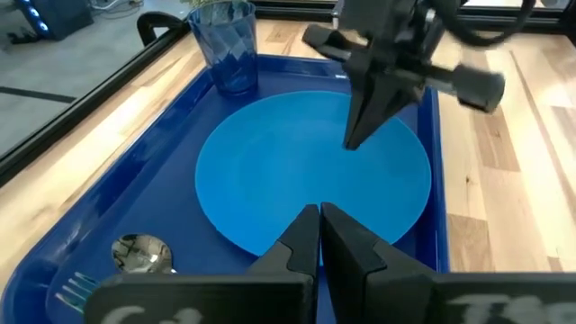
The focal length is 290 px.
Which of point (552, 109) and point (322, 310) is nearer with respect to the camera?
point (322, 310)

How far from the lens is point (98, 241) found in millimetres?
289

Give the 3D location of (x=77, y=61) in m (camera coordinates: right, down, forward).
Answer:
(-1.841, -0.895, 2.495)

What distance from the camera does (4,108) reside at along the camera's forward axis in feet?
6.794

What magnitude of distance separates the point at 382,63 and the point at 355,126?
61 millimetres

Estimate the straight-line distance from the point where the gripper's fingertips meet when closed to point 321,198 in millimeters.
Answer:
199

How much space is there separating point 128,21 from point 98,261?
3.540 meters

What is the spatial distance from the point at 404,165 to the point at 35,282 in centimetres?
36.2

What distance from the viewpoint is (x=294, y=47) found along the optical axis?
1.791 ft

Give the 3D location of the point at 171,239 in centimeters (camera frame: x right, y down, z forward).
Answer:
(-11.7, 7.4, 28.6)

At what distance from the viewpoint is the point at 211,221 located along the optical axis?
29.7 cm

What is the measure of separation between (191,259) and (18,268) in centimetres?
14.1

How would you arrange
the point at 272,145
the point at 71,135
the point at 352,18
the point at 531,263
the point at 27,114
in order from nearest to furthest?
1. the point at 352,18
2. the point at 531,263
3. the point at 272,145
4. the point at 71,135
5. the point at 27,114

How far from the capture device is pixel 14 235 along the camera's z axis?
302 millimetres

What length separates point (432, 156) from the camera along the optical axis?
0.315 m

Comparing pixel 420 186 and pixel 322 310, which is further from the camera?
pixel 420 186

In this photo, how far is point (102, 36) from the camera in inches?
110.69

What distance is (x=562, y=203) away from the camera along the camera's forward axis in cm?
28.7

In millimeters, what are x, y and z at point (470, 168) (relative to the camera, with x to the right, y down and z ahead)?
(201, 4, 324)

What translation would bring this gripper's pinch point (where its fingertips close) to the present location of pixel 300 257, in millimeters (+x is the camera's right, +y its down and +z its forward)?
(-8, 1, -45)

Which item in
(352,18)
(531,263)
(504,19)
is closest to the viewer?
(352,18)

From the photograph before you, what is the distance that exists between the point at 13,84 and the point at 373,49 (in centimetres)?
310.6

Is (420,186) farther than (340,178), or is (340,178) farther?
(340,178)

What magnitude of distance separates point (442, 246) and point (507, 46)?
1.480 ft

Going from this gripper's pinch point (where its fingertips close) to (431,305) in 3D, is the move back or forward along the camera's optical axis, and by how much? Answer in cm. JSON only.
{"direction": "back", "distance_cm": 7.3}

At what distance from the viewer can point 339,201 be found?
30.2 cm

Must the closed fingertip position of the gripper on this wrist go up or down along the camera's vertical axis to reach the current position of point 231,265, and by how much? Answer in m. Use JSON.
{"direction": "down", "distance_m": 0.073}
